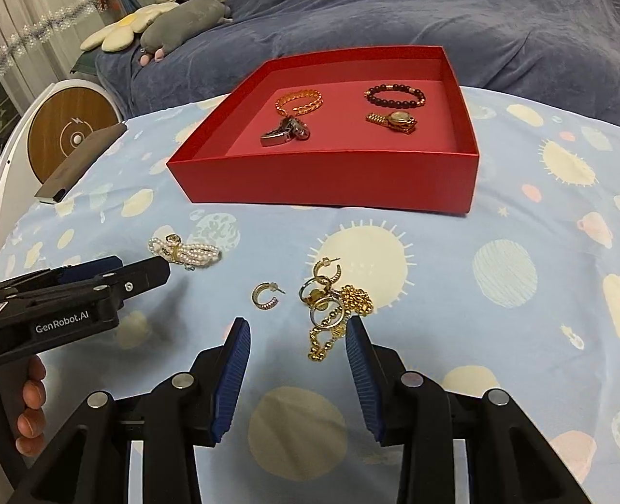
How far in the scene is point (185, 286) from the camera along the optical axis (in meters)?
0.20

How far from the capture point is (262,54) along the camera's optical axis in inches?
28.49

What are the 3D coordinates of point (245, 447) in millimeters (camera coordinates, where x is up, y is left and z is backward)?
(-103, 33, -130)

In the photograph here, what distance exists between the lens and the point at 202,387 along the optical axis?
77mm

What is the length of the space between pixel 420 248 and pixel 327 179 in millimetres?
76

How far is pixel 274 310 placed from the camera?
17.8cm

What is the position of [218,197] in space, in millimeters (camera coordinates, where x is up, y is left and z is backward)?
(47, 79, -244)

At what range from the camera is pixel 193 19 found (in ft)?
2.83

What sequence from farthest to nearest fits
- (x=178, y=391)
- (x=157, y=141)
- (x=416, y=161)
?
(x=157, y=141) → (x=416, y=161) → (x=178, y=391)

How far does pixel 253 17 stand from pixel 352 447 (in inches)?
51.69

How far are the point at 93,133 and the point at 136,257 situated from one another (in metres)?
0.49

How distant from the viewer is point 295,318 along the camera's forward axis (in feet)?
0.57

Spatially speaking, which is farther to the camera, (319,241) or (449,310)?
(319,241)

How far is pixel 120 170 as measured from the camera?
0.35 meters

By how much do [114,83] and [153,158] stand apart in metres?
1.03

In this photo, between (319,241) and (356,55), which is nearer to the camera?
(319,241)

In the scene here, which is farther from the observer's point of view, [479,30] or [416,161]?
[479,30]

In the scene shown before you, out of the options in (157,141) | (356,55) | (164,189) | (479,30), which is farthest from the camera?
(479,30)

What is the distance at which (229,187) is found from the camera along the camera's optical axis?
22.9 centimetres

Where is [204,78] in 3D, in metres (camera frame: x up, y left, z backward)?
(0.575, 0.344, -0.821)

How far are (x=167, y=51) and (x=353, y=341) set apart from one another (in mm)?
1246

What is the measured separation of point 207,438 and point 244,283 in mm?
136

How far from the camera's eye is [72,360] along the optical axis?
18.0 centimetres
